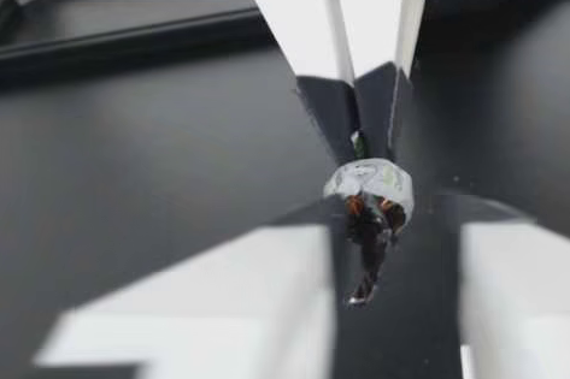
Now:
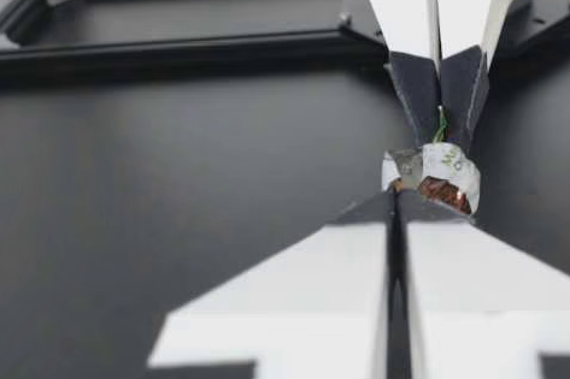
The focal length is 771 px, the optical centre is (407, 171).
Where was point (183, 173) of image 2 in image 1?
[166, 161]
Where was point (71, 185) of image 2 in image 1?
[55, 184]
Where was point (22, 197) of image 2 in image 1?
[6, 201]
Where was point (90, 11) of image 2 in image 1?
[62, 6]
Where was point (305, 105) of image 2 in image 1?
[284, 79]
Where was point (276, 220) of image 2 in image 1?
[263, 199]
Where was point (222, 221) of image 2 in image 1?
[208, 205]
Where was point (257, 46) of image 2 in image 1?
[231, 24]
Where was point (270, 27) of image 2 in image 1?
[244, 3]
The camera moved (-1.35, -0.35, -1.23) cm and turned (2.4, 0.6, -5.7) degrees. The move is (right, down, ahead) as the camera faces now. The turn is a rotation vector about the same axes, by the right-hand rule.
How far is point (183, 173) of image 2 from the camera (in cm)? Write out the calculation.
Match in image 1: (166, 161)
Lens distortion: small
Corrected for the turn = (166, 161) rotated by (-2.4, -0.6, 5.7) degrees = (158, 169)
Shift in x = 158 - 183 = -25 px
Pixels from centre = 158 - 407 = -249 px
Depth = (focal length * move right - pixels from centre * move ahead) / shift = (771 * (-1.35) - (-249) * (-1.23)) / (-25) = (-1040.85 - 306.27) / (-25) = -1347.12 / (-25) = 53.9 cm
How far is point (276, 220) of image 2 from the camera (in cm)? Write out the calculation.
Match in image 1: (263, 199)
Lens distortion: small
Corrected for the turn = (263, 199) rotated by (-2.4, -0.6, 5.7) degrees = (251, 217)
Shift in x = 251 - 276 = -25 px
Pixels from centre = 251 - 407 = -156 px
Depth = (focal length * move right - pixels from centre * move ahead) / shift = (771 * (-1.35) - (-156) * (-1.23)) / (-25) = (-1040.85 - 191.88) / (-25) = -1232.73 / (-25) = 49.3 cm
